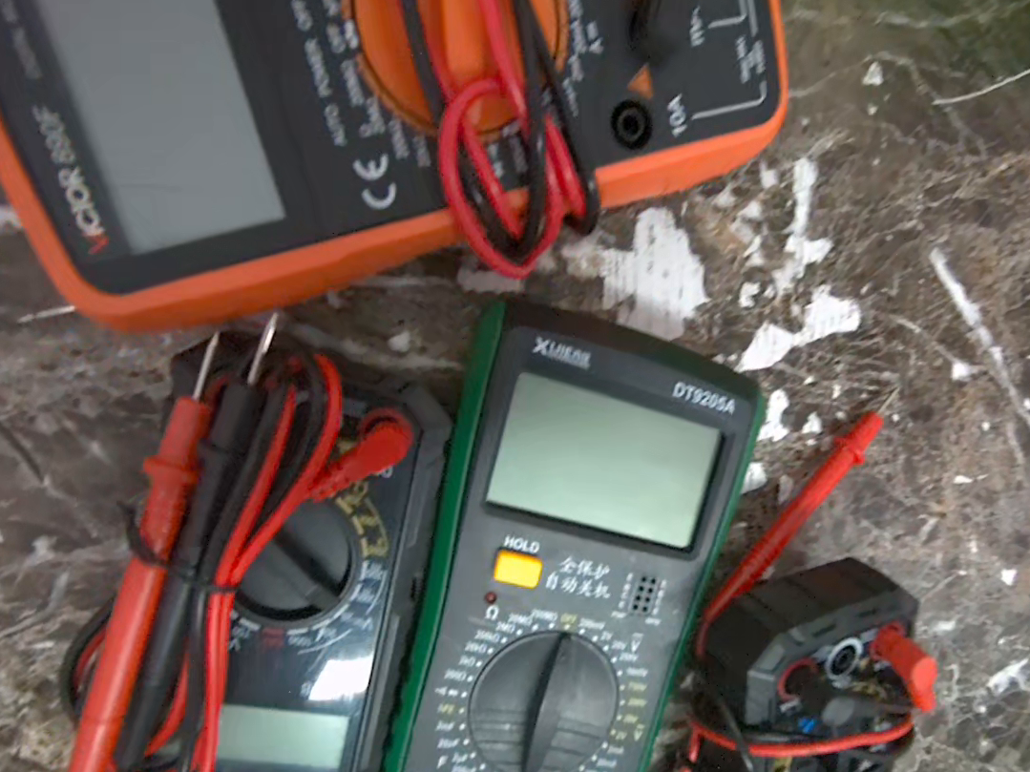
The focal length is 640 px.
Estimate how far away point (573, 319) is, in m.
0.170
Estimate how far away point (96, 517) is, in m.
0.172
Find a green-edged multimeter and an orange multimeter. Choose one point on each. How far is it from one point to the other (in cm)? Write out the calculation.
Green-edged multimeter: at (605, 428), depth ≈ 17.5 cm
Orange multimeter: at (173, 35), depth ≈ 12.3 cm
Offset in the image plane ≈ 10.8 cm
Depth offset = 17.5 − 12.3 = 5.2 cm
Distance = √(offset in the image plane² + depth offset²) = √(10.8² + 5.2²) = 12.0 cm
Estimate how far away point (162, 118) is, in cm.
12.5
